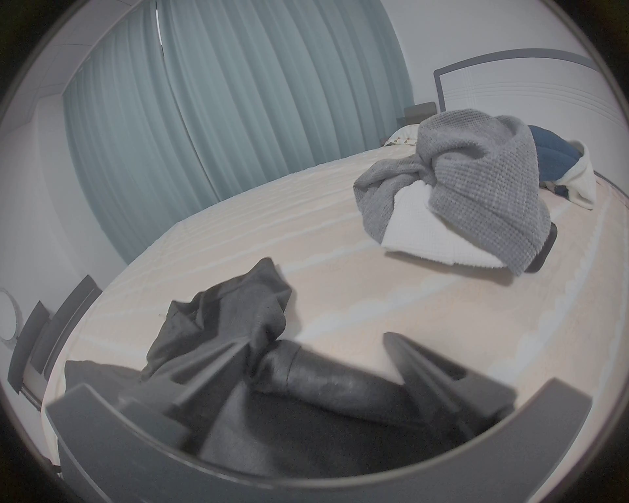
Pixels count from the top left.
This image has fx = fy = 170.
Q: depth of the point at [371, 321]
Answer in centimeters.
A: Approximately 10.9 cm.
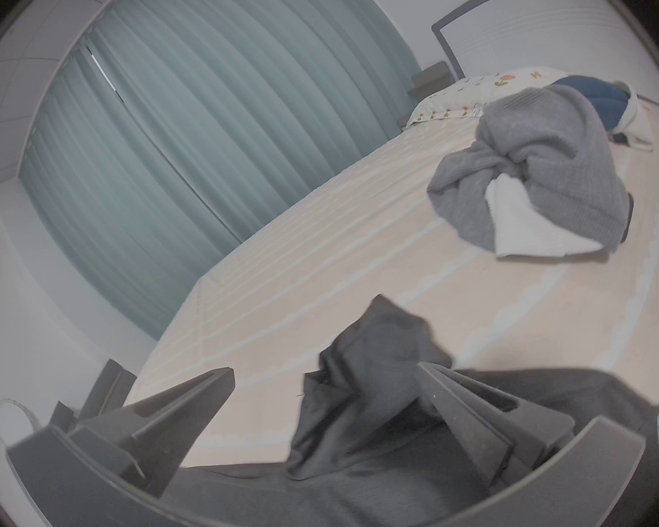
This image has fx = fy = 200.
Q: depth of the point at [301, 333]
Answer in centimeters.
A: Approximately 23.7 cm.
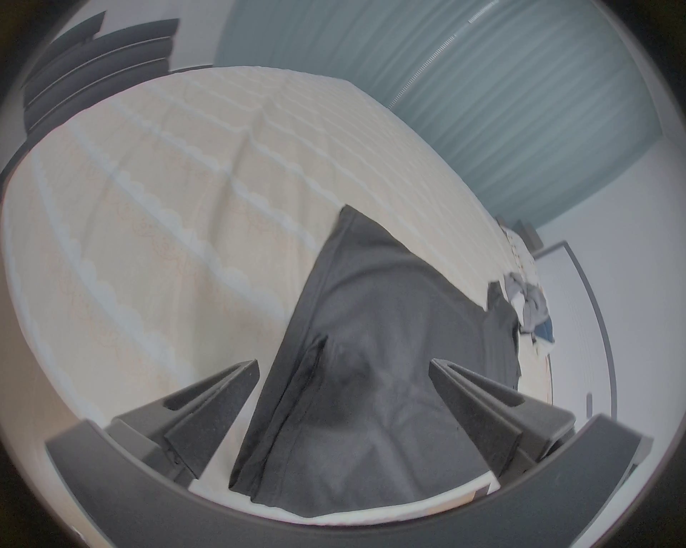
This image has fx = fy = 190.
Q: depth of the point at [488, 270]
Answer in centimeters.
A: Approximately 47.3 cm.
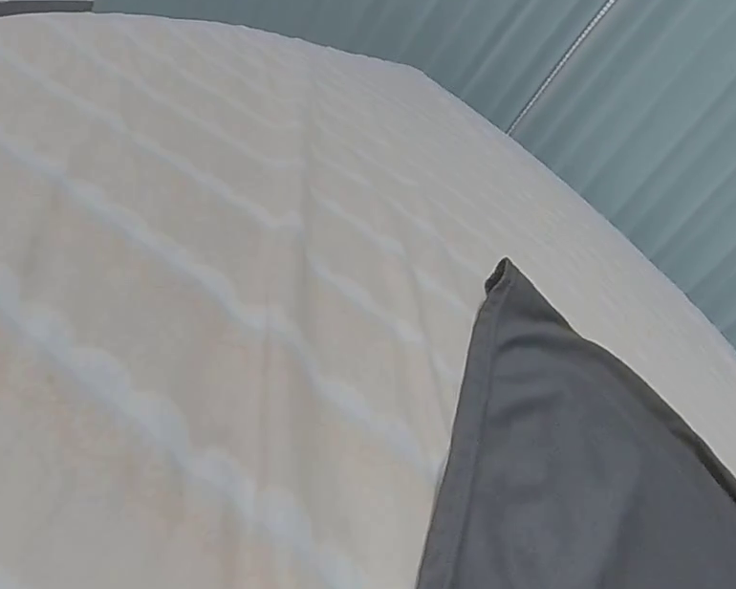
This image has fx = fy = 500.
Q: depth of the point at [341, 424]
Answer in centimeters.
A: Approximately 20.2 cm.
